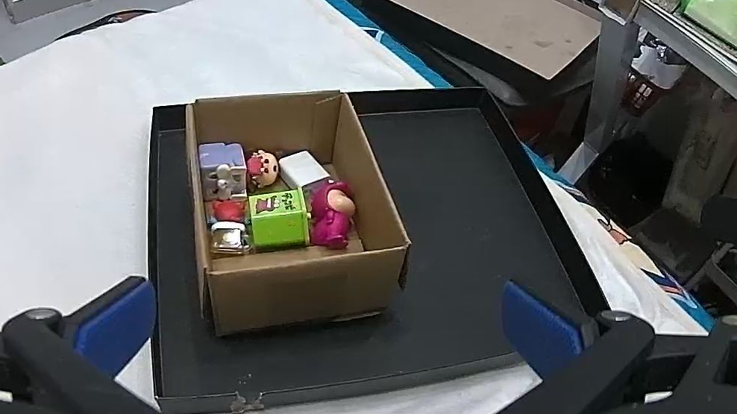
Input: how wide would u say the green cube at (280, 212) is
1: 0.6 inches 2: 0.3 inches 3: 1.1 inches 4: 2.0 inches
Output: 4
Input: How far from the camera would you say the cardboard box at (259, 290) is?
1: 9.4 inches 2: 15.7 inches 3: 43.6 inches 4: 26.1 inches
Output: 2
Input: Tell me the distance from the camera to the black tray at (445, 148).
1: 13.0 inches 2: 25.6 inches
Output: 2
